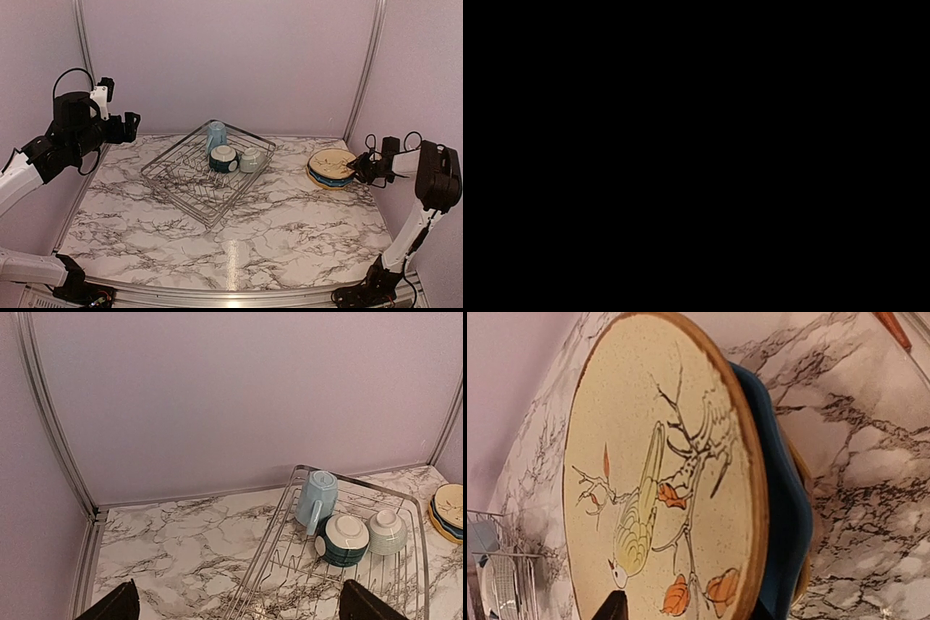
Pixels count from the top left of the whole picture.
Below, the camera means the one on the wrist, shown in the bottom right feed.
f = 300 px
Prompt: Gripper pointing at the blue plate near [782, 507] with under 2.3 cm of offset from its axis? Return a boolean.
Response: False

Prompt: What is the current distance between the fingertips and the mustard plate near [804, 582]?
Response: I estimate 6.0 cm.

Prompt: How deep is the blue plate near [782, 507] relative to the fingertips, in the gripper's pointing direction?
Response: Estimated 1.2 cm.

